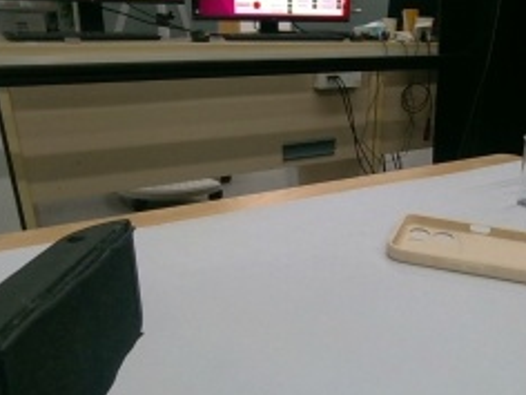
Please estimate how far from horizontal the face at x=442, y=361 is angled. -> approx. 0°
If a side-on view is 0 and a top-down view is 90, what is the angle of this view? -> approx. 19°
